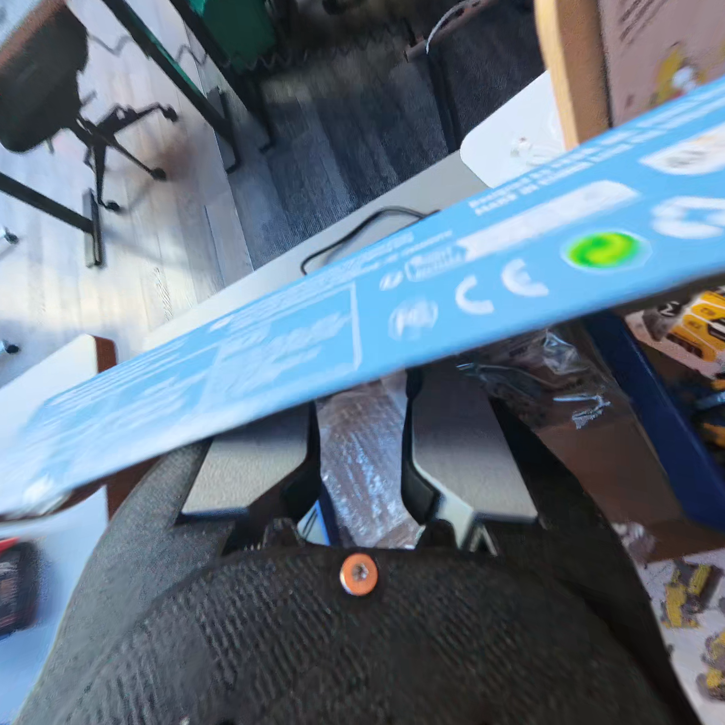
Along the optical axis, point (338, 193) is offset behind point (363, 402) by 93 centimetres.
Relative to the camera, point (178, 150) sits at a depth of 169 centimetres.
Out of point (193, 625) and point (27, 229), the one further from the camera is point (27, 229).
